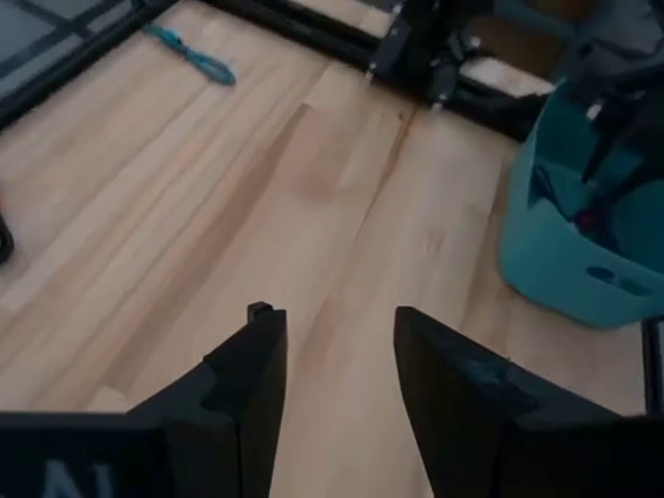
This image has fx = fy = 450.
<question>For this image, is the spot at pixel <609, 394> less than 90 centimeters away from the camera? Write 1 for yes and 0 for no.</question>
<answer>1</answer>
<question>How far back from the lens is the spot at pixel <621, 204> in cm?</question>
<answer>61 centimeters</answer>
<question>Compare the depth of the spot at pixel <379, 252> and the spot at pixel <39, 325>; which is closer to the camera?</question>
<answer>the spot at pixel <39, 325></answer>
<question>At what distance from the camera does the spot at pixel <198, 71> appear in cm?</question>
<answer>58 centimeters</answer>
